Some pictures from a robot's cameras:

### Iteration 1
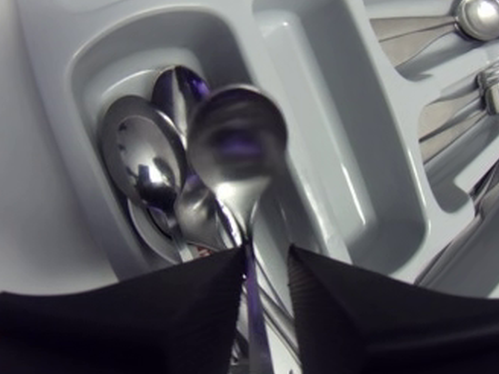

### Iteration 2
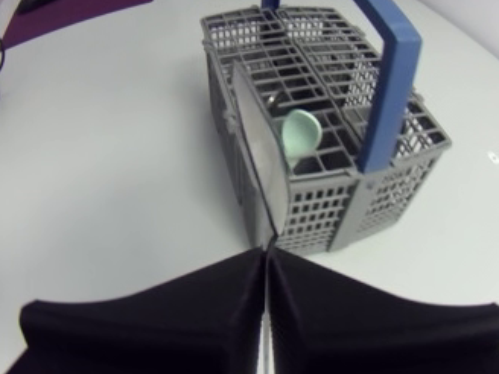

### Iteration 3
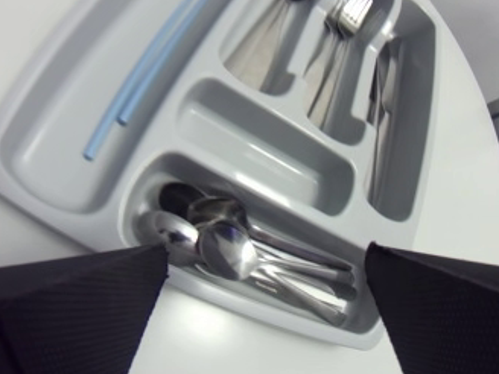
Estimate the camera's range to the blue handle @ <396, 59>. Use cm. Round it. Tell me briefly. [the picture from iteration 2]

It's roughly 14cm from the lens.

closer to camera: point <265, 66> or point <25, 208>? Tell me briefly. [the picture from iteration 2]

Point <265, 66>, I think.

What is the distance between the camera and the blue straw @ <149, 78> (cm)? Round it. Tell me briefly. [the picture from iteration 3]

22cm, roughly.

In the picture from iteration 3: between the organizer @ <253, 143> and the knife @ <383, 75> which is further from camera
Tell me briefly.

It would be the knife.

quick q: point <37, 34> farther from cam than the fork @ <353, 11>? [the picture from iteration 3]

no

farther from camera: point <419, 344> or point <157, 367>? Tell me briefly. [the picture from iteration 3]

The farther one is point <157, 367>.

